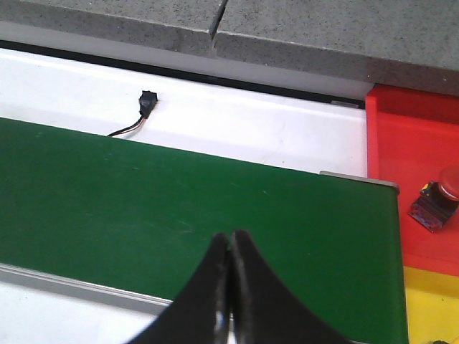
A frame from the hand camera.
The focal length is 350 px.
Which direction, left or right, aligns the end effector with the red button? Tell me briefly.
Should be right.
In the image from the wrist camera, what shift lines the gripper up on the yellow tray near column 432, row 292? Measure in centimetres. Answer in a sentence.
Slide 20 cm right and 18 cm down.
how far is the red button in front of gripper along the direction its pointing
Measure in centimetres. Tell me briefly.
Looks like 23 cm.
